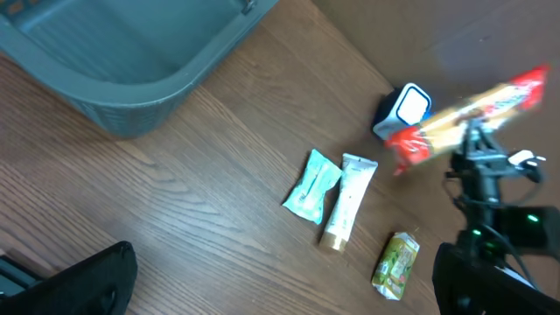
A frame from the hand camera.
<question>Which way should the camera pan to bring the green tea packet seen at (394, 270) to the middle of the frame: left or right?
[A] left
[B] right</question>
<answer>B</answer>
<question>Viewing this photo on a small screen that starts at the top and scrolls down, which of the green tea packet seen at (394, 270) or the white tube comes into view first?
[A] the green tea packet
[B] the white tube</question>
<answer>B</answer>
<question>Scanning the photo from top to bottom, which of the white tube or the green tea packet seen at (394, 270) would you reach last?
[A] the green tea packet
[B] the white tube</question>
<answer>A</answer>
